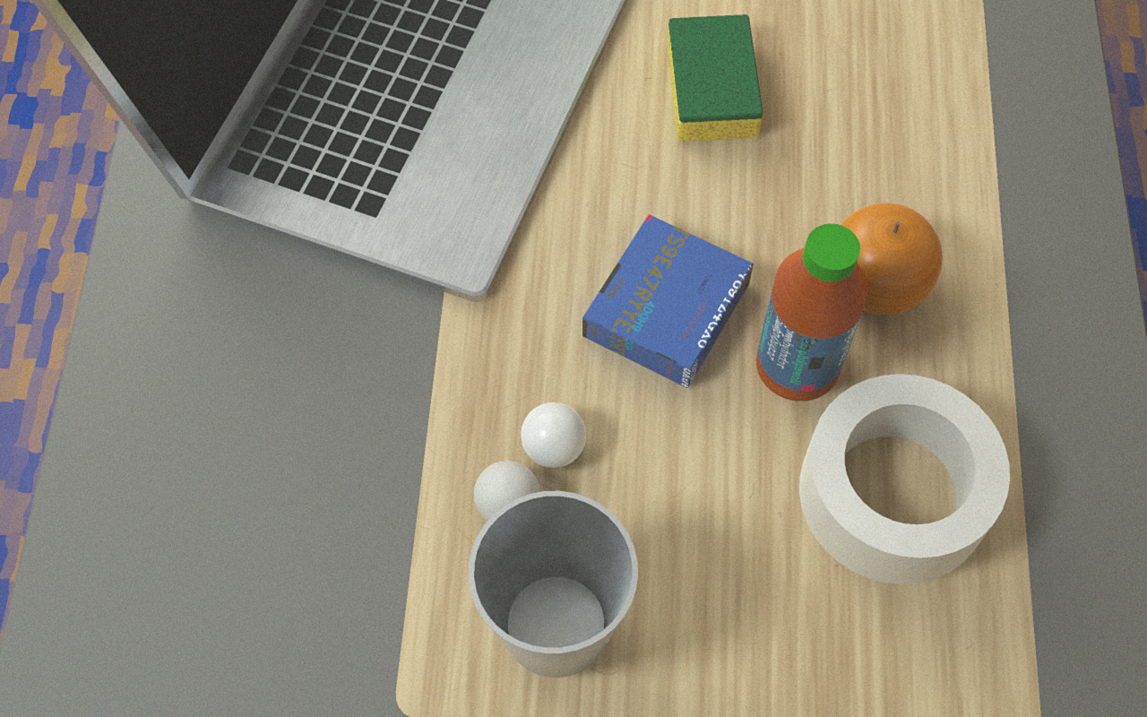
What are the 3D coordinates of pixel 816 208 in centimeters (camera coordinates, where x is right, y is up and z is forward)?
(16.5, 10.2, 97.6)

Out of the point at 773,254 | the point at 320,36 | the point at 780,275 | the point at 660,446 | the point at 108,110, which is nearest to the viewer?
the point at 780,275

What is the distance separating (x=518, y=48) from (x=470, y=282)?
193 millimetres

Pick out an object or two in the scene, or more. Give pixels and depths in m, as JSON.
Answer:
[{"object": "cup", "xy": [553, 580], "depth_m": 0.854}]

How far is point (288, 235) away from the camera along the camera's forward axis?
3.148 ft

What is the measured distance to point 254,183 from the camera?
973 millimetres

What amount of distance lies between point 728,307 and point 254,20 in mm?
385

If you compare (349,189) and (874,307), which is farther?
(349,189)

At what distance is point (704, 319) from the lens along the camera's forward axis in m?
0.91

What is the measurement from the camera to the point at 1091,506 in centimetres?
87.8

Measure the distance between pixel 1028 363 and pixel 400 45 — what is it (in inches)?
19.02

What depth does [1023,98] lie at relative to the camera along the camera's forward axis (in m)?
1.02

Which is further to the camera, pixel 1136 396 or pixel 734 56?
pixel 734 56

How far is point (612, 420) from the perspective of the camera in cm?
90.5

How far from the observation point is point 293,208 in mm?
964

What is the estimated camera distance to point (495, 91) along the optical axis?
1.01 m

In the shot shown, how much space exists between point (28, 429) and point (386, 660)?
1.00 meters

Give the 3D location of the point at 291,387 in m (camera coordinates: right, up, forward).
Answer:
(-0.180, -0.019, 0.917)
